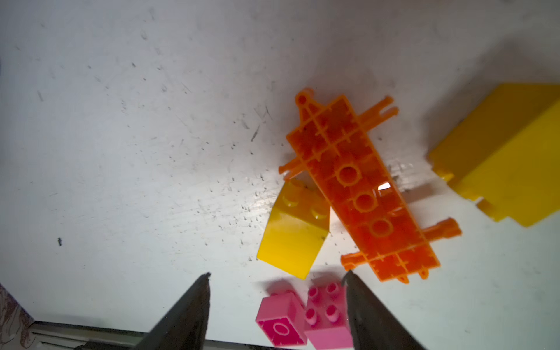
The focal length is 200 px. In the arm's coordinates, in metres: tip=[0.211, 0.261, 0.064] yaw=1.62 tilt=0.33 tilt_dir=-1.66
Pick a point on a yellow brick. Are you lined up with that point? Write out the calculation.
Yellow brick: at (296, 231)
Spot straight below the gripper: (288, 251)
Gap right in the image ≈ 0.005 m
Gap up in the image ≈ 0.014 m
Image right, in the arm's axes = (cos(yaw), sin(yaw)) = (cos(1.62), sin(1.62)) = (-0.049, 0.999)
Image up, in the arm's axes = (-sin(yaw), cos(yaw)) = (-0.999, -0.049)
Move = gap right × image right + gap up × image up = 0.005 × (-0.049, 0.999) + 0.014 × (-0.999, -0.049) = (-0.014, 0.004) m
Goal = tip + move = (0.211, 0.261) + (-0.014, 0.004) = (0.197, 0.265) m
Distance to move = √((-0.014)² + 0.004²) = 0.015 m
Lined up (within 0.02 m)? 0.015 < 0.02, so yes
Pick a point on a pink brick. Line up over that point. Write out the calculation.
Pink brick: at (281, 316)
Spot straight below the gripper: (288, 251)
Gap right in the image ≈ -0.005 m
Gap up in the image ≈ -0.070 m
Image right, in the arm's axes = (cos(yaw), sin(yaw)) = (cos(1.62), sin(1.62)) = (-0.049, 0.999)
Image up, in the arm's axes = (-sin(yaw), cos(yaw)) = (-0.999, -0.049)
Move = gap right × image right + gap up × image up = -0.005 × (-0.049, 0.999) + (-0.070) × (-0.999, -0.049) = (0.070, -0.002) m
Goal = tip + move = (0.211, 0.261) + (0.070, -0.002) = (0.281, 0.259) m
Distance to move = √(0.070² + (-0.002)²) = 0.070 m
Lined up before moving (within 0.02 m)? 0.070 ≥ 0.02, so no
